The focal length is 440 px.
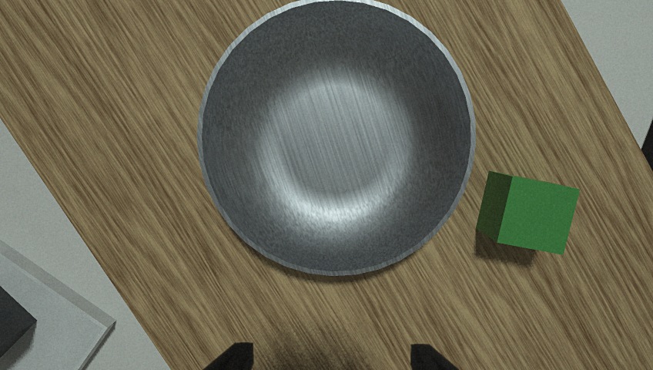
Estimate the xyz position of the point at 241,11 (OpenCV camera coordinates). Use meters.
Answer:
(-0.056, -0.114, 0.292)

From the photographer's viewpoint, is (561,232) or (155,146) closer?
(561,232)

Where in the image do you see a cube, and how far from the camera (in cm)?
[527,212], 26.2 cm

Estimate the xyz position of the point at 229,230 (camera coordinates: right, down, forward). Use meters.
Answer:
(-0.067, 0.031, 0.309)

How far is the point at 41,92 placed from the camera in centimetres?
30.0

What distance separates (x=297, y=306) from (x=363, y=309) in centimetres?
4.7

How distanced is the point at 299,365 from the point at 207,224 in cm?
12.1

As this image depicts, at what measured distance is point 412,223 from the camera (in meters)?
0.285

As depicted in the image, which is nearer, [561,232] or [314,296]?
[561,232]

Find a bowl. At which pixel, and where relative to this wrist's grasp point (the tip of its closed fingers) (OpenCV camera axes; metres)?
(336, 136), offset (0.005, -0.084, 0.162)

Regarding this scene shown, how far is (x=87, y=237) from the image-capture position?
1.021 ft

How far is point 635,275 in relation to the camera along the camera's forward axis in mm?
307

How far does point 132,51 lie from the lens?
0.971 feet

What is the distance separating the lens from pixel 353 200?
30.0 cm

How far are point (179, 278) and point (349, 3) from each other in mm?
216

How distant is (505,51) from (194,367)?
12.13 inches

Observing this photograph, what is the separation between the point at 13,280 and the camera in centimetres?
31.5

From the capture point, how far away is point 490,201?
0.288 m
